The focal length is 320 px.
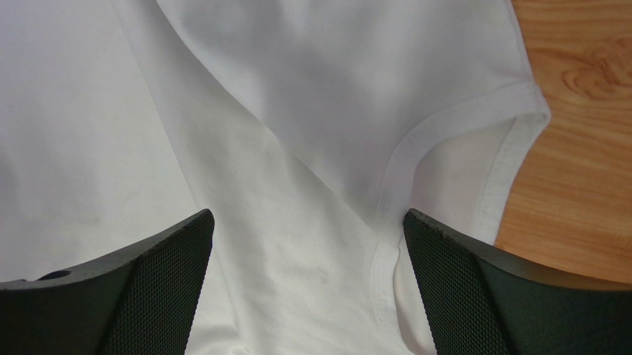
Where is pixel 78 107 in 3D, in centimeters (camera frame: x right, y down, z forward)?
(-14.2, -4.2, 19.2)

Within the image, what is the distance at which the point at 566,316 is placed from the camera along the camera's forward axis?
0.182ft

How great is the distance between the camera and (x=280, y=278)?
8.75 inches

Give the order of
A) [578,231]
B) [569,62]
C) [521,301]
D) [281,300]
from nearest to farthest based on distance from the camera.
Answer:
[521,301]
[569,62]
[578,231]
[281,300]

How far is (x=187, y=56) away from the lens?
167mm

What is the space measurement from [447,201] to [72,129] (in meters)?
0.233

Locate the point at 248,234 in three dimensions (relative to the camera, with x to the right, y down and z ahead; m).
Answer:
(-0.042, 0.039, 0.211)

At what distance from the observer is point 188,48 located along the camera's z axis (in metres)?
0.166

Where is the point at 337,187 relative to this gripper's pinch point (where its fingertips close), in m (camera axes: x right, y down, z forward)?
(0.015, -0.011, 0.029)

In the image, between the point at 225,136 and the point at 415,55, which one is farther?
the point at 225,136

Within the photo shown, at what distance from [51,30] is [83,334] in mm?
184

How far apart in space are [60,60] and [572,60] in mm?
264

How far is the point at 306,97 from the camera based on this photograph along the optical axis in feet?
0.532

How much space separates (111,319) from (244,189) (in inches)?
4.89

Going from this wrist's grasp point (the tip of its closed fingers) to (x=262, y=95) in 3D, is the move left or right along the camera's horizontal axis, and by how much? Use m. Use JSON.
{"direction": "left", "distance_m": 0.025}

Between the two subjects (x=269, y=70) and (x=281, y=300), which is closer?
(x=269, y=70)

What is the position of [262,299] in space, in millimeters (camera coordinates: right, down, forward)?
(-36, 90, 234)

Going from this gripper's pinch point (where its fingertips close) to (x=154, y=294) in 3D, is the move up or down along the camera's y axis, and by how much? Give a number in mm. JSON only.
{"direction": "down", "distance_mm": 18}

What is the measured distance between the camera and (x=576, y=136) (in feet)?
0.501

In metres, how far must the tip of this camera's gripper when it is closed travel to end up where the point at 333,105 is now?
0.056

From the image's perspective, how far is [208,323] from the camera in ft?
0.839

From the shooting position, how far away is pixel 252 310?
0.241m

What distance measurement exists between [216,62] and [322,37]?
0.183 ft

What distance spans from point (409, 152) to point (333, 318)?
13.7 centimetres

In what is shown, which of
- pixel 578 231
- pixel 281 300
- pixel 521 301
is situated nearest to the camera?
pixel 521 301

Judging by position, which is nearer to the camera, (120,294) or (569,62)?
(120,294)

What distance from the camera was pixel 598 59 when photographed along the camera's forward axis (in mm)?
138
